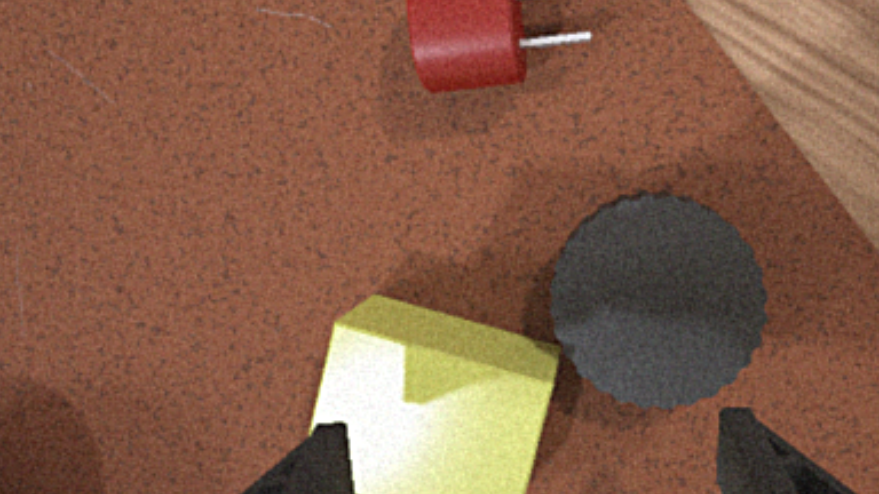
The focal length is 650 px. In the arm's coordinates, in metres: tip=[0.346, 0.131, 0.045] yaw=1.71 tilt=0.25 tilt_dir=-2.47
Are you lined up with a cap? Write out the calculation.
Cap: pixel (658, 300)
Spot straight below the gripper: (544, 411)
Gap right in the picture ≈ 0.028 m
Gap up in the picture ≈ 0.023 m
Picture right, in the arm's axes = (cos(yaw), sin(yaw)) = (cos(1.71), sin(1.71)) = (-0.139, 0.990)
Picture up, in the arm's axes = (-sin(yaw), cos(yaw)) = (-0.990, -0.139)
Move = gap right × picture right + gap up × picture up = 0.028 × (-0.139, 0.990) + 0.023 × (-0.990, -0.139) = (-0.027, 0.025) m
New position = tip + move = (0.346, 0.131) + (-0.027, 0.025) = (0.319, 0.156) m
Length of the move = √((-0.027)² + 0.025²) = 0.037 m
Lined up (within 0.02 m)? 0.037 ≥ 0.02, so no
